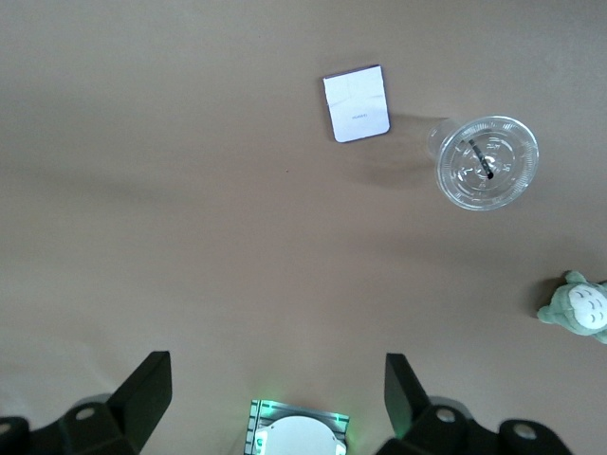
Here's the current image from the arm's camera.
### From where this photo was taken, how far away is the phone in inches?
19.0 inches

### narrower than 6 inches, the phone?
Yes

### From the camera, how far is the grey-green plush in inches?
20.4 inches

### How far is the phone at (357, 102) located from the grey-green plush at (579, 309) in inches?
16.9 inches

